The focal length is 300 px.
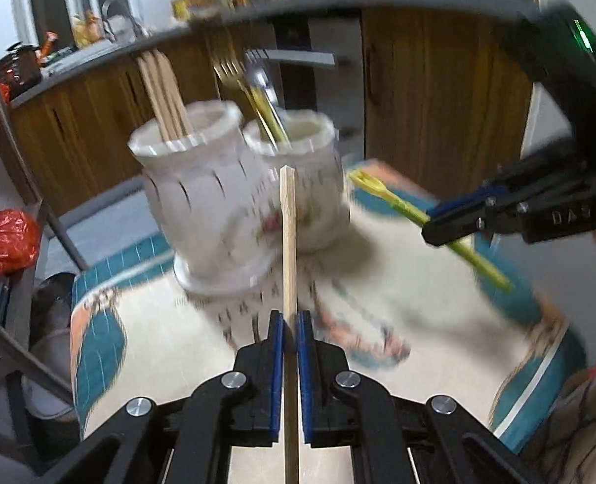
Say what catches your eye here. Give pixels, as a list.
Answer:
- chopstick [288,231]

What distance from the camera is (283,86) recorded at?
94.8 cm

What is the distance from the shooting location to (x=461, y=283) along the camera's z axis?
25.6 centimetres

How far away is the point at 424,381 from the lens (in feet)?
0.64

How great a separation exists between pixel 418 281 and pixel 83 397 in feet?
1.07

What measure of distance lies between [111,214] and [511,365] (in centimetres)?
166.7

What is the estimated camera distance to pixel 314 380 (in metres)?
0.08

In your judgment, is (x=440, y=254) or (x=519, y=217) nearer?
(x=519, y=217)

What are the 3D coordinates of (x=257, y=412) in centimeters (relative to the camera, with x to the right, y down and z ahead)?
(-1.0, 4.4, 6.9)

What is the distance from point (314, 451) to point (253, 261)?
0.16 meters

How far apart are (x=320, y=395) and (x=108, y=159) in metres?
1.64

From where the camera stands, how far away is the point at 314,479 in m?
0.15

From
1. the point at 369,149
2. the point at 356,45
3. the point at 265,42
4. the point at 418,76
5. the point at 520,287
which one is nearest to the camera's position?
the point at 520,287

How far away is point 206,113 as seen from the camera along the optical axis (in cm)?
22.6

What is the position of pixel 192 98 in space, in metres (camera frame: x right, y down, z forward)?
(-0.547, -0.755, 1.404)

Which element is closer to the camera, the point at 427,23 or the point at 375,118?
the point at 427,23

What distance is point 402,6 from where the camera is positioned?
0.45 meters

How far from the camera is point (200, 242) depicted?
21.4cm
